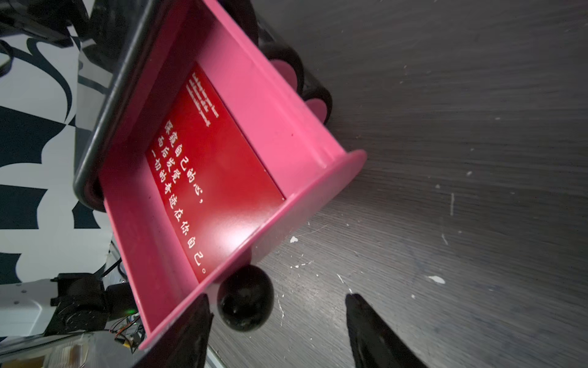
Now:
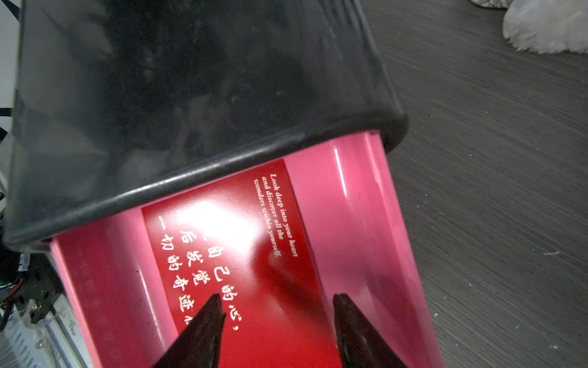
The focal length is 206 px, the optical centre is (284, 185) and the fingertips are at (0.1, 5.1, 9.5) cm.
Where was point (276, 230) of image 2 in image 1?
[203, 107]
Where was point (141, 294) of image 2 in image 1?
[153, 212]
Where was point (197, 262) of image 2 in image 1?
[172, 166]
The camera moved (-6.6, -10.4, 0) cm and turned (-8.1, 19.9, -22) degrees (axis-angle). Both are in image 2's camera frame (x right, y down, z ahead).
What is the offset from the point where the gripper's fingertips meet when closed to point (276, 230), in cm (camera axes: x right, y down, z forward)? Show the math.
Same point in image 1: (203, 107)
Lens distortion: small
With the camera's turn undone = (203, 107) rotated by (8.1, -19.9, 22) degrees = (150, 1)
Parallax in y = 1 − 230 = -229 px
Pixels from centre = 1 − 185 = -184 px
Depth = (focal length × move down − pixels from centre × move ahead) / parallax = (206 × (-10.4) − (-184) × 0) / (-229) = (-2142.4 − 0) / (-229) = -2142.4 / (-229) = 9.4 cm
Right of the camera = (x − centre x) × depth / focal length = (276 − 284) × 9.4 / 206 = -0.4 cm
Down from the camera = (y − centre y) × depth / focal length = (230 − 185) × 9.4 / 206 = 2.1 cm
From the fingertips = (right, down, depth) − fingertips = (-0.4, 2.1, 9.4) − (0.1, 5.1, 9.5) = (-0.5, -3.0, -0.1) cm
If I closed now, would that point be between the fingertips? no
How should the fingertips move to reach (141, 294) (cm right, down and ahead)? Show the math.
Same point in image 1: (153, 212)
Lens distortion: small
With the camera's turn undone = (153, 212) rotated by (8.1, -19.9, 22) degrees = (22, 99)
Parallax in y = 99 − 294 = -195 px
Pixels from centre = 99 − 185 = -86 px
Depth = (focal length × move down − pixels from centre × move ahead) / parallax = (206 × (-10.4) − (-86) × 0) / (-195) = (-2142.4 − 0) / (-195) = -2142.4 / (-195) = 11.0 cm
Right of the camera ≈ -7.6 cm
Down from the camera ≈ 5.4 cm
From the fingertips = (right, down, depth) − fingertips = (-7.6, 5.4, 11.0) − (0.1, 5.1, 9.5) = (-7.7, 0.3, 1.5) cm
If I closed now, would that point be between the fingertips? no
